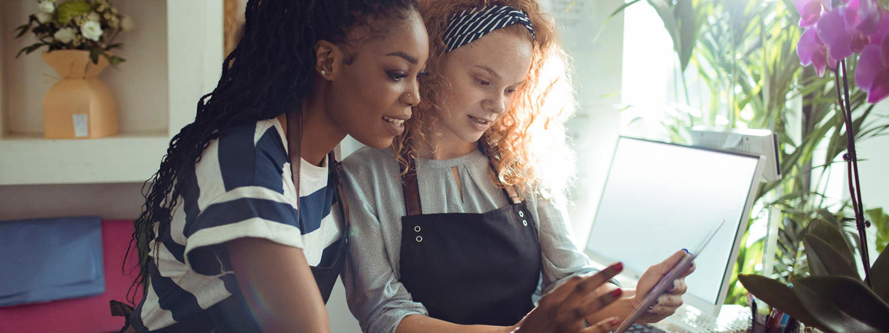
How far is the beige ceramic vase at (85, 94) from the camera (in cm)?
146.8
